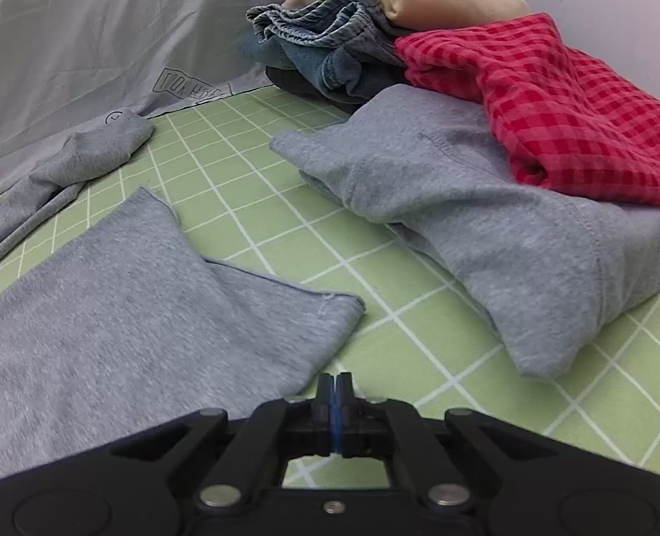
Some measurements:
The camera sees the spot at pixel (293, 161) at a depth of 24.6cm.
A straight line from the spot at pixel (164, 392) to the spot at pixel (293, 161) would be 16.0cm long.
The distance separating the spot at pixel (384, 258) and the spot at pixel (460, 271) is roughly 6.2cm.
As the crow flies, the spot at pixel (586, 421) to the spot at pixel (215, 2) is 57.4cm.
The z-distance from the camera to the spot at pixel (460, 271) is 17.2cm.
